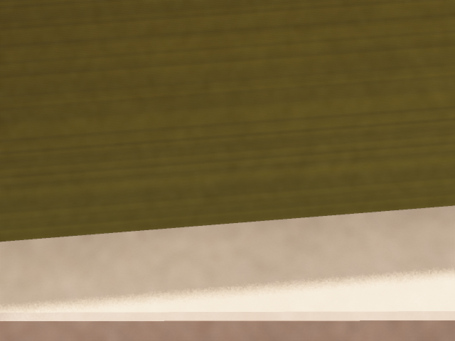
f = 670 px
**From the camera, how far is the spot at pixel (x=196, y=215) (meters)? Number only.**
0.269

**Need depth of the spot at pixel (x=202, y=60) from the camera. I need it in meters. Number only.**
0.246

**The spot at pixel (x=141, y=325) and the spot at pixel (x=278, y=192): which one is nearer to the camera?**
spot at pixel (x=141, y=325)

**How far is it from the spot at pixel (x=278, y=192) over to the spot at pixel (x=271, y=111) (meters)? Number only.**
0.034

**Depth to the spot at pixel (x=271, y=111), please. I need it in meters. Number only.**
0.255

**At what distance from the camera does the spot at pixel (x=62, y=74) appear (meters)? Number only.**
0.244

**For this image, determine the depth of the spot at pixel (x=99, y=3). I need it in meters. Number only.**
0.236

